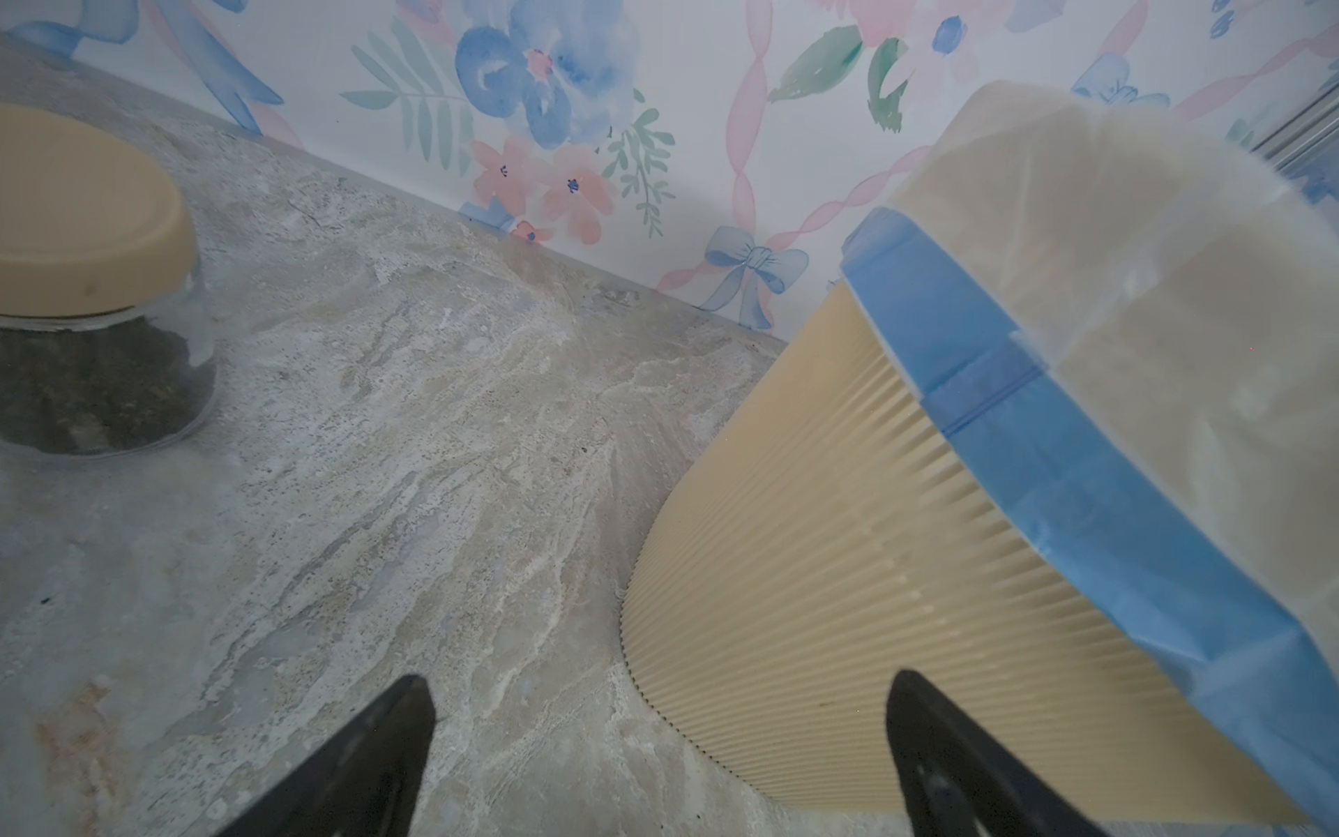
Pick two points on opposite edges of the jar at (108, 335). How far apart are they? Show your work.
Physical size ≈ 12.7 cm
Edge pixels: (108, 134), (108, 454)
Apparent size = 454 − 134 = 320 px
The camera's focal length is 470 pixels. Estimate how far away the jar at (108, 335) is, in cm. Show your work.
Depth = focal length × physical size ÷ apparent size = 470 × 12.7 ÷ 320 = 18.7 cm
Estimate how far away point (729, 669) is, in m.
0.226
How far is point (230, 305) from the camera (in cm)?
29.1
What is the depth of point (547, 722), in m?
0.252
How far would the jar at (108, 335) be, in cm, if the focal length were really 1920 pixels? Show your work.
Depth = focal length × physical size ÷ apparent size = 1920 × 12.7 ÷ 320 = 76.2 cm
